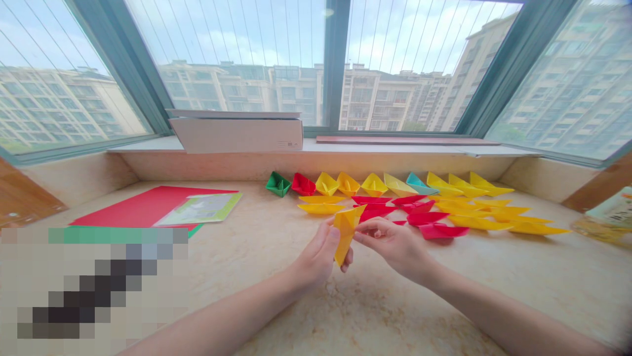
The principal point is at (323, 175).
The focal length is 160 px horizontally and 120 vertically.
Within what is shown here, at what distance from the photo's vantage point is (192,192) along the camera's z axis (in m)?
0.520

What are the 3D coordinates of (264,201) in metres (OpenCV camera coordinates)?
(-0.185, 0.108, 0.487)

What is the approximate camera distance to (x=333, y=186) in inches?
21.73

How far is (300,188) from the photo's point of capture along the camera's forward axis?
54.3 centimetres

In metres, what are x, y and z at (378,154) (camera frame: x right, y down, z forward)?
(0.205, -0.102, 0.584)

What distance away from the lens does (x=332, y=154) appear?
571mm

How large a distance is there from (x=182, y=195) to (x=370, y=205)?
0.591 m

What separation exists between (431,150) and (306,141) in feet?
1.621

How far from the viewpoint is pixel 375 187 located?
1.797ft

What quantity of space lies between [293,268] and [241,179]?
20.68 inches

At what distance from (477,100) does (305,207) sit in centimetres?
105.8

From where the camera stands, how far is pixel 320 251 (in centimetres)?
22.5

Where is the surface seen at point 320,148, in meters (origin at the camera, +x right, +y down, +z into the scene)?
(-0.014, -0.132, 0.579)

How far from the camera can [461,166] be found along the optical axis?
0.639 m

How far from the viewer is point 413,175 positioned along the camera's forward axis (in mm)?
616

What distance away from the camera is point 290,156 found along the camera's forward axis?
22.21 inches

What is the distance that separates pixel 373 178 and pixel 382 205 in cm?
16.8
